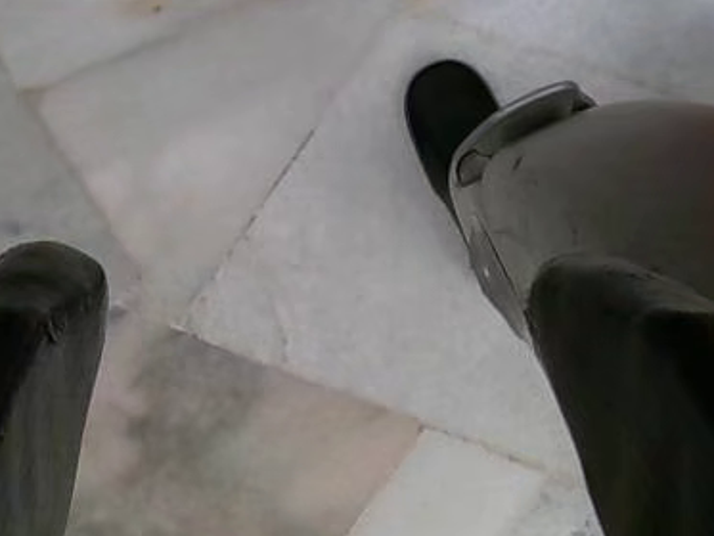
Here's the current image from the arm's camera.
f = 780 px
the surface at (483, 393) observed depth = 66.1 cm.
depth at the surface at (244, 200) = 63.1 cm.
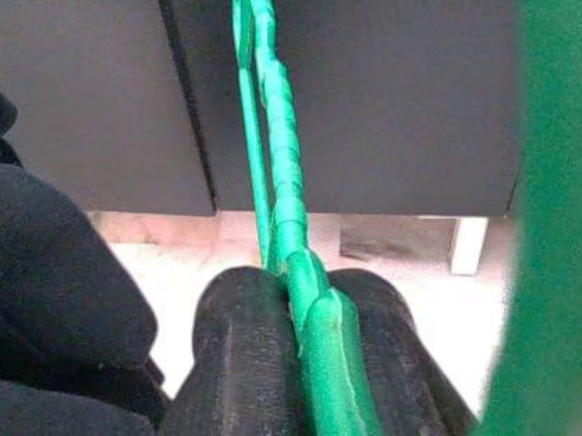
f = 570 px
the surface at (148, 116) observed depth = 66.6 cm.
depth at the surface at (493, 396) = 5.0 cm.
